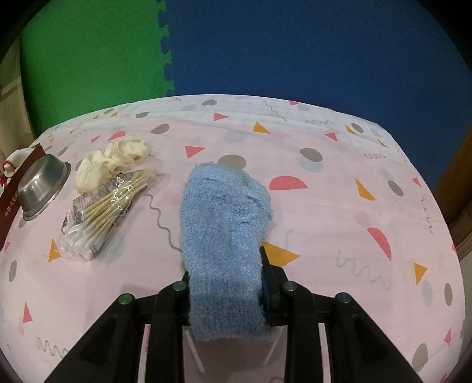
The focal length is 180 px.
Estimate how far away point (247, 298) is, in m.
0.08
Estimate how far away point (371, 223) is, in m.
0.14
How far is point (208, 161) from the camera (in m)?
0.20
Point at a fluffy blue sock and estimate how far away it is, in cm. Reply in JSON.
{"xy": [225, 209], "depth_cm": 10.7}
